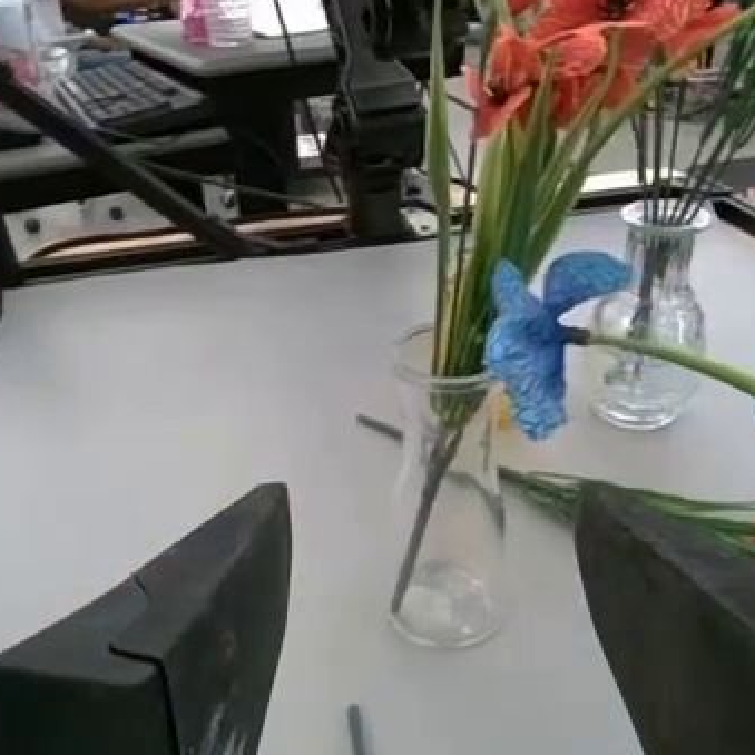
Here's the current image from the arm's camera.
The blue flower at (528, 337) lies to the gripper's right.
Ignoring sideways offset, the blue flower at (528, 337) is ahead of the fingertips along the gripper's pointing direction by 3.1 cm.
